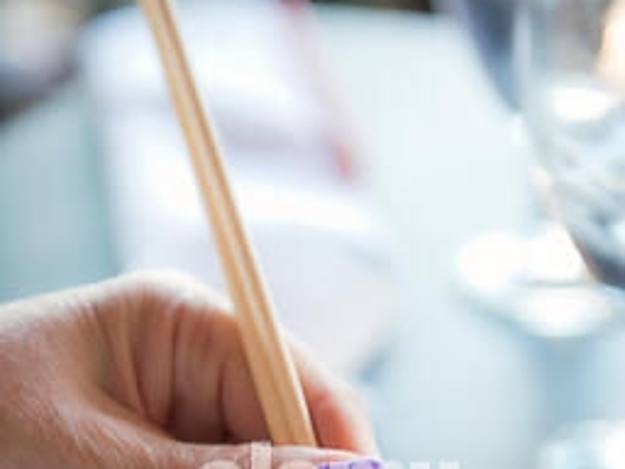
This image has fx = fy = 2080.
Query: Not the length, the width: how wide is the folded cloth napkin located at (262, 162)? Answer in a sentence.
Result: The real width of the folded cloth napkin located at (262, 162) is roughly 114mm.
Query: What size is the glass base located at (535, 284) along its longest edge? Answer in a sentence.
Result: Taking its longest dimension, the glass base located at (535, 284) measures about 72mm.
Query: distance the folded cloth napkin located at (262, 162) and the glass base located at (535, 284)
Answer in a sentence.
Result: The real-world distance between the folded cloth napkin located at (262, 162) and the glass base located at (535, 284) is approximately 150mm.
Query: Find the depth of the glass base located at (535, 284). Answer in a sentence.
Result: In camera coordinates, the glass base located at (535, 284) has a depth of 858mm.
